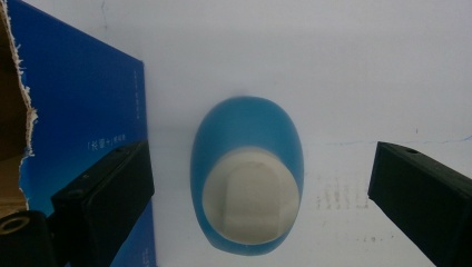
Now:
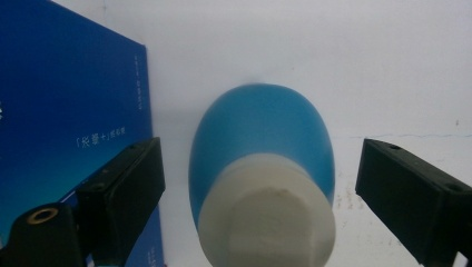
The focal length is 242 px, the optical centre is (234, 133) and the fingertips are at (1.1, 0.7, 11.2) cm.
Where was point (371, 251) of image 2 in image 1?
[349, 248]
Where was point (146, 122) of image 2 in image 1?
[143, 131]
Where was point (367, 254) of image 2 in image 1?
[346, 250]
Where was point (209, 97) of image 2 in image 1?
[202, 110]
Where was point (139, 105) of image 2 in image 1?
[137, 114]
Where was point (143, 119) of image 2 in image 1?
[140, 127]
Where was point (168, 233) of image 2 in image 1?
[160, 235]
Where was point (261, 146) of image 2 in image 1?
[247, 141]
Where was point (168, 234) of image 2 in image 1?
[160, 236]
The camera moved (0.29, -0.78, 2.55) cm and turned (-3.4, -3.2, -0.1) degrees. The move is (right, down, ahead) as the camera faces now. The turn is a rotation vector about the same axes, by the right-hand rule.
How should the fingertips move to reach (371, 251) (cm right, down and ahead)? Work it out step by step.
Match in image 1: (349, 248)
Lens distortion: small
Corrected for the turn = (349, 248) rotated by (3.4, 3.2, 0.1) degrees = (363, 234)
Parallax in y = 234 − 251 = -17 px
Pixels from centre = 234 − 133 = 101 px
Depth = (focal length × move down − pixels from centre × move ahead) ÷ parallax = (242 × (-0.78) − 101 × 2.55) ÷ (-17) = (-188.76 − 257.55) ÷ (-17) = -446.31 ÷ (-17) = 26.3 cm
Right of the camera ≈ 15.0 cm
Down from the camera ≈ 13.1 cm
Offset = (right, down, depth) − fingertips = (15.0, 13.1, 26.3) − (1.1, 0.7, 11.2) = (13.9, 12.4, 15.1) cm
Would closing now pinch that exact spot? no
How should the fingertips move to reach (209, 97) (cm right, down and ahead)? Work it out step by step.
Match in image 1: (202, 110)
Lens distortion: small
Corrected for the turn = (202, 110) rotated by (3.4, 3.2, 0.1) degrees = (216, 96)
Parallax in x = 216 − 209 = 7 px, too small to triangulate
Depth ≈ 24.9 cm
Right of the camera = (x − centre x) × depth ÷ focal length = (209 − 234) × 24.9 ÷ 242 = -2.6 cm
Down from the camera = (y − centre y) × depth ÷ focal length = (97 − 133) × 24.9 ÷ 242 = -3.7 cm
Offset = (right, down, depth) − fingertips = (-2.6, -3.7, 24.9) − (1.1, 0.7, 11.2) = (-3.7, -4.4, 13.7) cm
Would closing now pinch that exact spot? no
